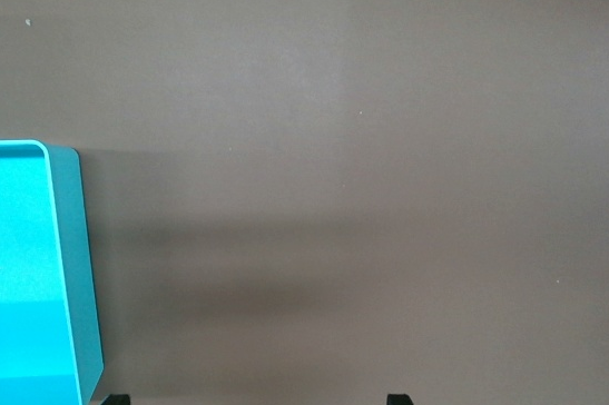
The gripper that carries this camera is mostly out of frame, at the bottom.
> What lateral offset separates the bin located at (86, 302) from the gripper's fingertips? (in cm)
23.2 centimeters left
> In gripper-forward terms, how far away is the bin located at (86, 302) from the tips? (in cm)
34.8 centimeters
